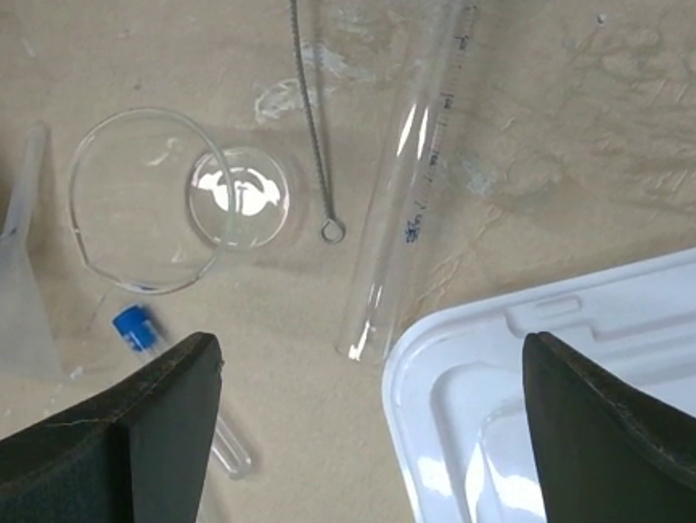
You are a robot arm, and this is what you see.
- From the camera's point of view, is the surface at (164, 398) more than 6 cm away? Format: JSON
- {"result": true}
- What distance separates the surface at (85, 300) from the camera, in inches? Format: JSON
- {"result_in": 12.0}
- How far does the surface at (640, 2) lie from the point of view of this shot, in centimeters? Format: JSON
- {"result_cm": 24.0}
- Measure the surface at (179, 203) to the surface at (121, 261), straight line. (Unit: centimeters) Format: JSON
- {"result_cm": 3.7}
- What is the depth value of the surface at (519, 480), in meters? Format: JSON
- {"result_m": 0.257}
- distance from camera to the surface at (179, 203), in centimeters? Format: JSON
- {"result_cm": 29.1}
